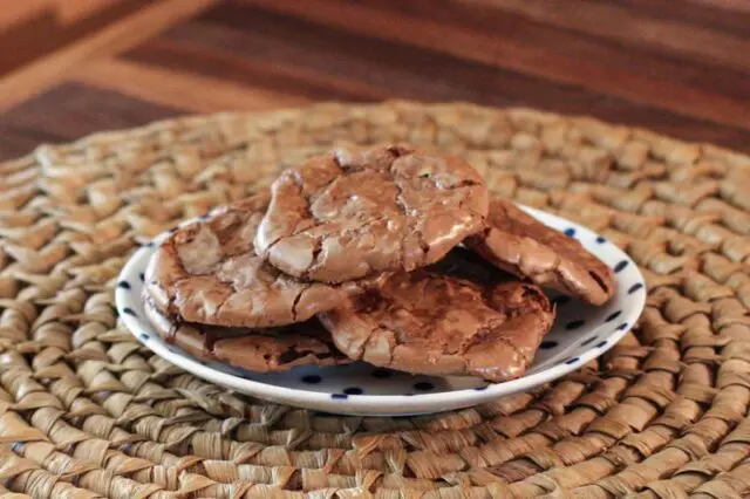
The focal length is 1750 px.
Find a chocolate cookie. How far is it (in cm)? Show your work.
Position in the image: (233, 274)
Edges: (151, 258), (376, 284)
Size in the image = sqrt((376 - 151)**2 + (284 - 258)**2) = 226 px
True size ~ 7.5 cm
Distance from the camera = focal length * true size / size in the image = 1750 * 7.5 / 226 = 58.1 cm
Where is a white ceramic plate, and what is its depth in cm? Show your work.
Position in the image: (396, 385)
Edges: (143, 343), (635, 320)
Size in the image = sqrt((635 - 143)**2 + (343 - 320)**2) = 493 px
True size ~ 16.6 cm
Distance from the camera = focal length * true size / size in the image = 1750 * 16.6 / 493 = 58.9 cm
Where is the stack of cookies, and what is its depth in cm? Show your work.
Position in the image: (369, 272)
Edges: (148, 275), (608, 268)
Size in the image = sqrt((608 - 148)**2 + (275 - 268)**2) = 460 px
True size ~ 15.1 cm
Distance from the camera = focal length * true size / size in the image = 1750 * 15.1 / 460 = 57.4 cm
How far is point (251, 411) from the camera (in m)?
0.59
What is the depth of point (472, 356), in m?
0.56
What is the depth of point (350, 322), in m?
0.56
